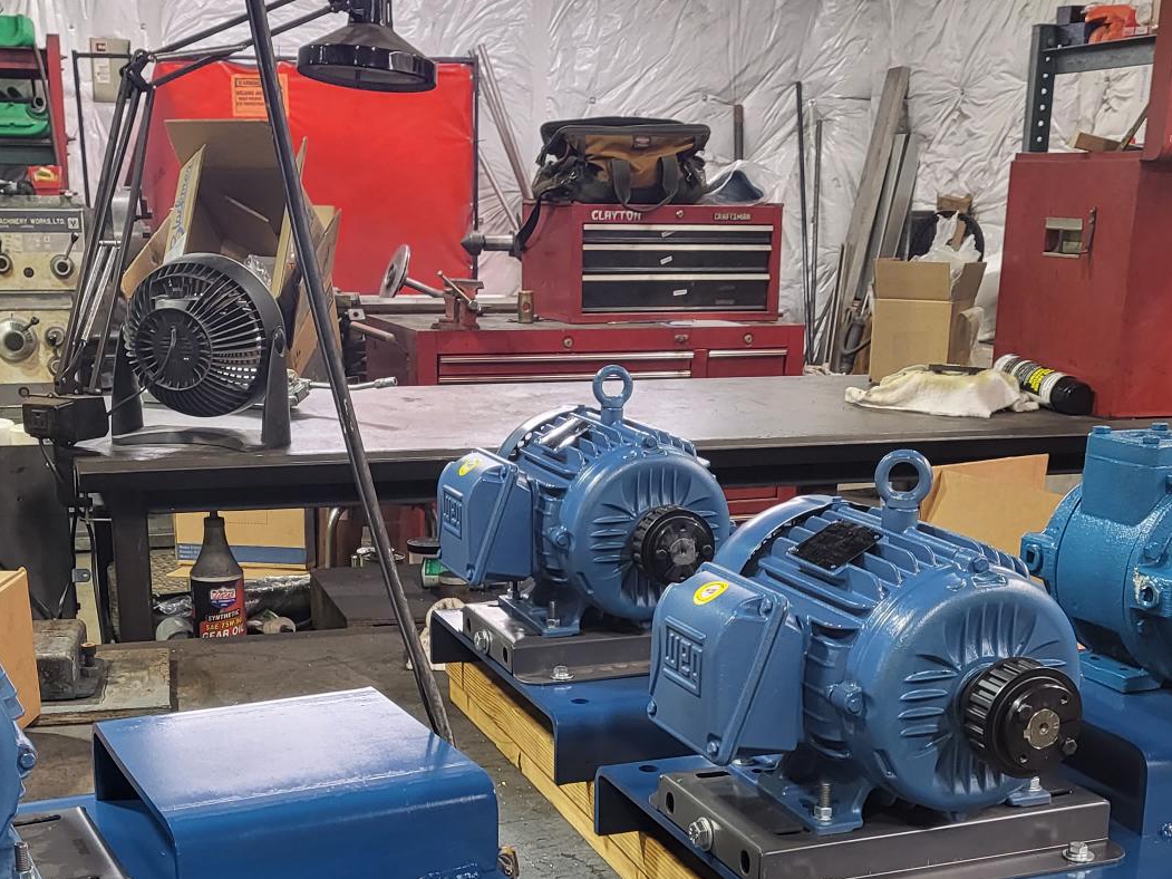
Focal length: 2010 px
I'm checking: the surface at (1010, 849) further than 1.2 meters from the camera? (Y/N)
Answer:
Y
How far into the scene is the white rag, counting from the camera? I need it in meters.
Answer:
approx. 2.93 meters
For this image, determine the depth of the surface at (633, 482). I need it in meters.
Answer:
approx. 1.81 meters
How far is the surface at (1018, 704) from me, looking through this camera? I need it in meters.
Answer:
approx. 1.37 meters
